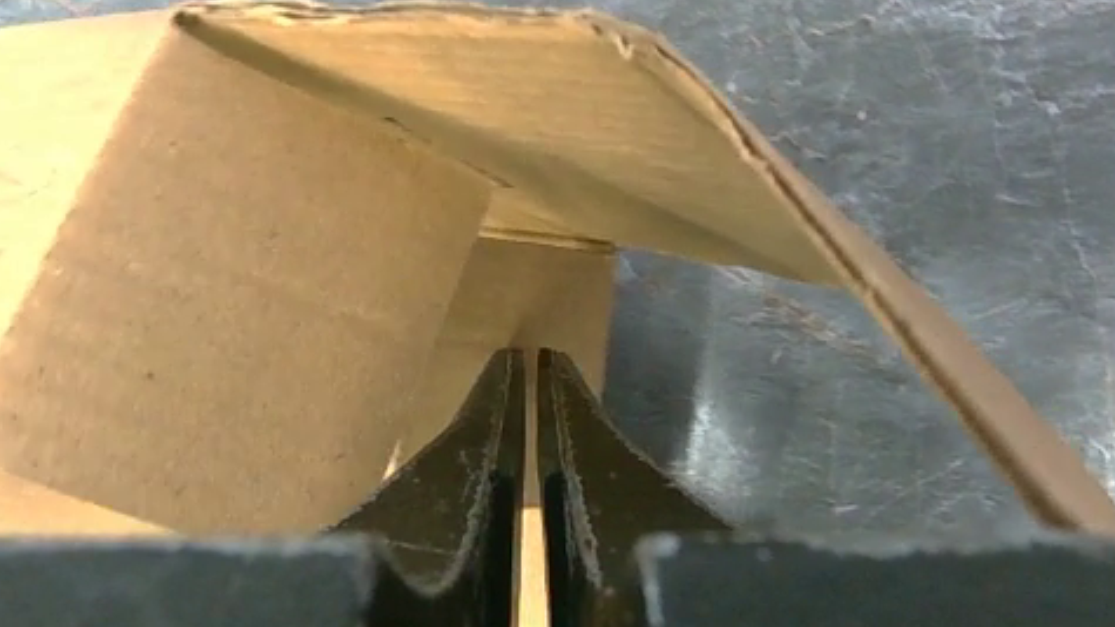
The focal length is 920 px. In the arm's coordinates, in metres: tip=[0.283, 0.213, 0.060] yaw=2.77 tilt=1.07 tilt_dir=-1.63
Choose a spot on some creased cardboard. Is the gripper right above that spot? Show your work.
Creased cardboard: pixel (177, 261)
Where the gripper would land: (526, 374)
Gap right in the image ~ -0.003 m
Gap up in the image ~ 0.013 m
Image right, in the arm's axes = (cos(yaw), sin(yaw)) = (cos(2.77), sin(2.77)) = (-0.932, 0.363)
Image up, in the arm's axes = (-sin(yaw), cos(yaw)) = (-0.363, -0.932)
Move = gap right * image right + gap up * image up = -0.003 * (-0.932, 0.363) + 0.013 * (-0.363, -0.932) = (-0.002, -0.013) m
Target = tip + move = (0.283, 0.213) + (-0.002, -0.013) = (0.281, 0.200) m
Length of the move = sqrt((-0.002)**2 + (-0.013)**2) = 0.013 m
Lined up (within 0.02 m)? 0.013 < 0.02, so yes
